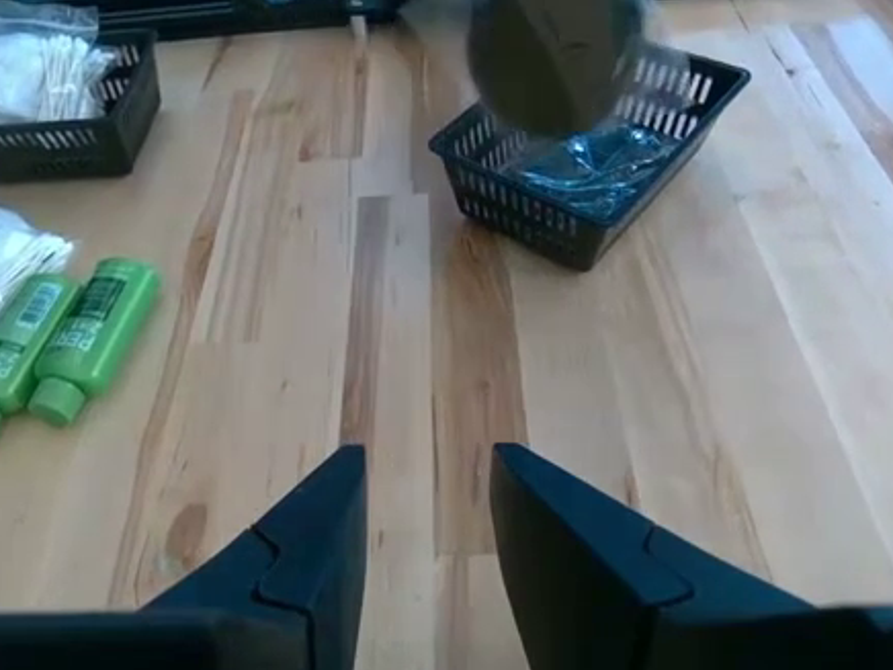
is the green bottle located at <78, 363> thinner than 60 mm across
Yes
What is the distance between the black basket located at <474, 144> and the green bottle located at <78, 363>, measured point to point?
243 mm
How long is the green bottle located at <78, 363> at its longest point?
97 mm
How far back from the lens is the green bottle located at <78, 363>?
330 mm
